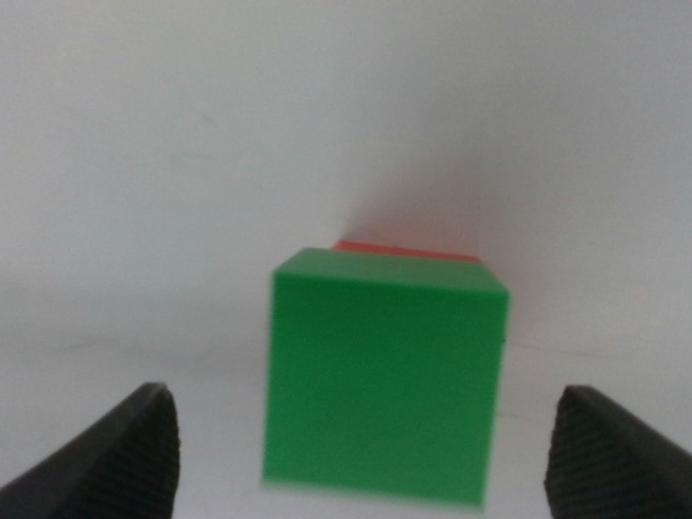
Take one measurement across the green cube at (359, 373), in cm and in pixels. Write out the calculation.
Actual size ≈ 5.1 cm
Edges: (270, 366), (496, 385)
Apparent size = √((496 - 270)² + (385 - 366)²) = 227 px
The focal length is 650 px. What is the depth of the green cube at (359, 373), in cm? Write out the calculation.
Depth = focal length · actual size / apparent size = 650 · 5.1 / 227 = 14.6 cm
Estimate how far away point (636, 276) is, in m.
0.23
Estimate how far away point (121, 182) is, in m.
0.25
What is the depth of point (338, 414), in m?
0.15
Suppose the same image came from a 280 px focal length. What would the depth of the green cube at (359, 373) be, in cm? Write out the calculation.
Depth = focal length · actual size / apparent size = 280 · 5.1 / 227 = 6.3 cm
